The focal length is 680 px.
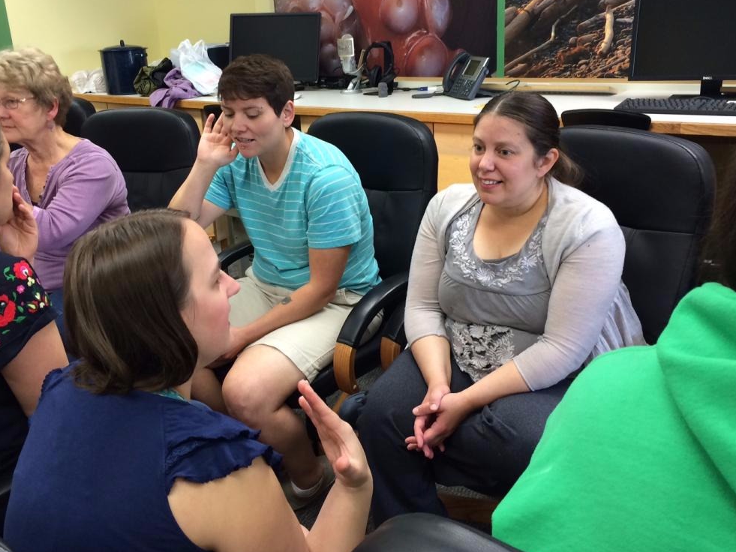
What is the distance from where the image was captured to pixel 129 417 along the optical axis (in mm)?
835

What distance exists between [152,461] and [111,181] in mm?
1400

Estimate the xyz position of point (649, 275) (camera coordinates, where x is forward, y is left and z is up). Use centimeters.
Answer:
(167, -68, 0)

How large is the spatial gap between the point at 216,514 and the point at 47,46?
162 inches

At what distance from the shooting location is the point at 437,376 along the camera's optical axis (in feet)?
5.27

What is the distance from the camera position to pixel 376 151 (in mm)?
2093

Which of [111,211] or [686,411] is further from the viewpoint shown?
[111,211]

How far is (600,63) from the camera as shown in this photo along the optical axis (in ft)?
11.0

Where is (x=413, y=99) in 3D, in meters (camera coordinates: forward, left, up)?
(3.48, -0.23, 0.90)

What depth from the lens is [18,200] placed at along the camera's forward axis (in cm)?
166

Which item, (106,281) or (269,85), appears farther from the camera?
(269,85)

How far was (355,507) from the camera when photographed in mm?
1061

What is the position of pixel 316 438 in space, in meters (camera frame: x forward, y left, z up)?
(1.93, 0.15, -0.46)

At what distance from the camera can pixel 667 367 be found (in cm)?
58

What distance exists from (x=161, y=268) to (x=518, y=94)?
3.45ft

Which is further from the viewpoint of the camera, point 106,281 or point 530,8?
point 530,8

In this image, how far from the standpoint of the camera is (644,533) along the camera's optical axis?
567 millimetres

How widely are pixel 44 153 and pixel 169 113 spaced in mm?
536

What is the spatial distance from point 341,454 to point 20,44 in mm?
3854

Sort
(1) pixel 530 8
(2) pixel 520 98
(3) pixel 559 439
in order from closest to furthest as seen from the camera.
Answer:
1. (3) pixel 559 439
2. (2) pixel 520 98
3. (1) pixel 530 8

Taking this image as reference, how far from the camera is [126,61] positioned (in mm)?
4113

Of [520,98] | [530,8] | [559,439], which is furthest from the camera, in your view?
[530,8]

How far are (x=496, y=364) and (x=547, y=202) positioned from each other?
0.40m
